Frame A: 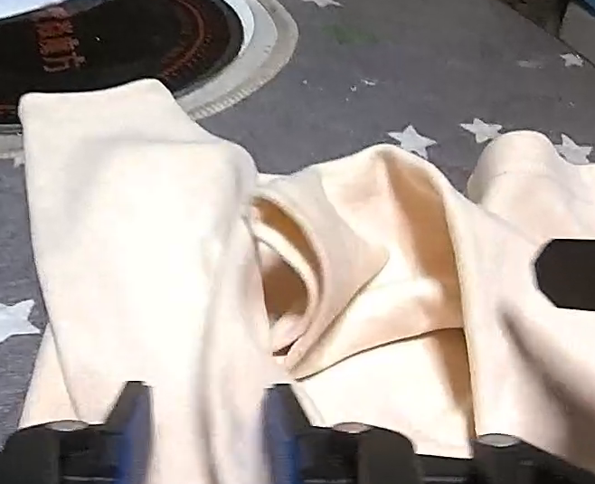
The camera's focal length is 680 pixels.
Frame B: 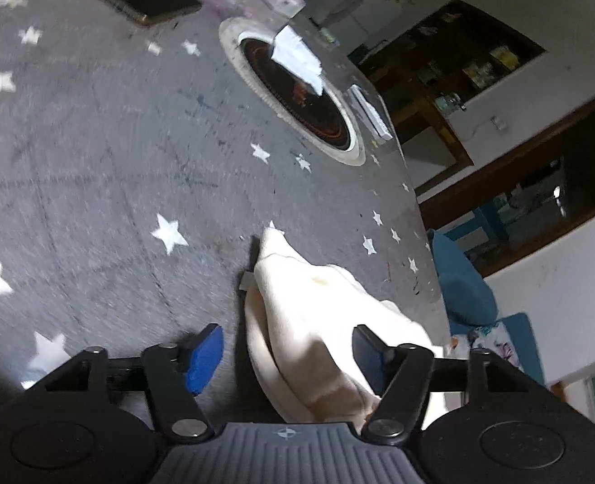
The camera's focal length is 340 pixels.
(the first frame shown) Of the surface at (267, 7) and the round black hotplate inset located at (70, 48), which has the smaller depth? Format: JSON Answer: {"answer": "round black hotplate inset located at (70, 48)"}
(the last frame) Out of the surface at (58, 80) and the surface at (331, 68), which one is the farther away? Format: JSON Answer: {"answer": "surface at (331, 68)"}
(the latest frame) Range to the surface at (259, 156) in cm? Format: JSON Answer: {"answer_cm": 30.2}
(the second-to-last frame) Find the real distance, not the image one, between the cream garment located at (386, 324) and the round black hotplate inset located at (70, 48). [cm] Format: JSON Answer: {"answer_cm": 27.1}
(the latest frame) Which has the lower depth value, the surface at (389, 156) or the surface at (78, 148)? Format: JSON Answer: {"answer": "surface at (78, 148)"}
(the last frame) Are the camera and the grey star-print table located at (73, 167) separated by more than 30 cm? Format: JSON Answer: {"answer": false}
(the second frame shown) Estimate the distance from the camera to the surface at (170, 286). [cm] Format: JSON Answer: {"answer_cm": 17.5}
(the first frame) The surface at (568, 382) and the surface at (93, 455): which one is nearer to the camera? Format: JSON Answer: {"answer": "surface at (93, 455)"}
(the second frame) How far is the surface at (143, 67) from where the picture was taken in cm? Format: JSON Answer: {"answer_cm": 23.8}
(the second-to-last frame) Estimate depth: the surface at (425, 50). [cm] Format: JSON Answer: {"answer_cm": 40.8}
